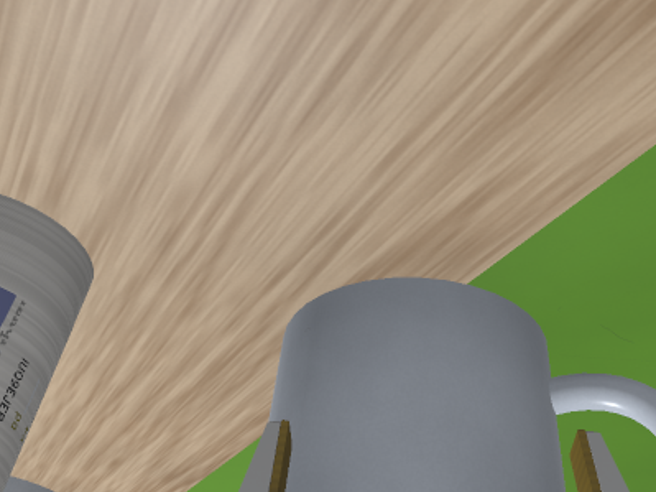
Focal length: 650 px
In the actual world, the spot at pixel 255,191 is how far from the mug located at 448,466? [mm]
76 millimeters
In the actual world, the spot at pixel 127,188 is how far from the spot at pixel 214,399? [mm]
110 millimeters
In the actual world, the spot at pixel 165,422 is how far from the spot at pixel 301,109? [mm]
173 millimeters
